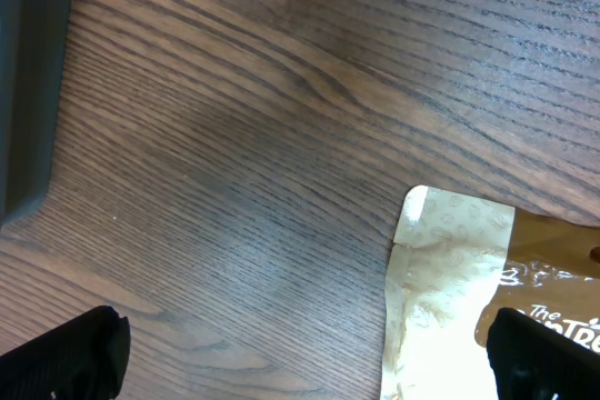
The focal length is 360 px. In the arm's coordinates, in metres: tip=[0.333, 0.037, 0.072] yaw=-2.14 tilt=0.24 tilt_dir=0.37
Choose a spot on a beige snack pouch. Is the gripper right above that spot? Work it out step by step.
Beige snack pouch: pixel (486, 257)
Going straight down, the gripper lands at: (327, 219)
Error right in the image ≈ 0.071 m
Error up in the image ≈ -0.010 m
Image right, in the arm's axes = (cos(yaw), sin(yaw)) = (cos(-2.14), sin(-2.14)) = (-0.539, -0.842)
Image up, in the arm's axes = (-sin(yaw), cos(yaw)) = (0.842, -0.539)
Move = error right * image right + error up * image up = 0.071 * (-0.539, -0.842) + (-0.010) * (0.842, -0.539) = (-0.047, -0.054) m
Target = tip + move = (0.333, 0.037) + (-0.047, -0.054) = (0.286, -0.017) m
Length of the move = sqrt((-0.047)^2 + (-0.054)^2) = 0.072 m
Lined up (within 0.02 m)? 0.072 >= 0.02, so no
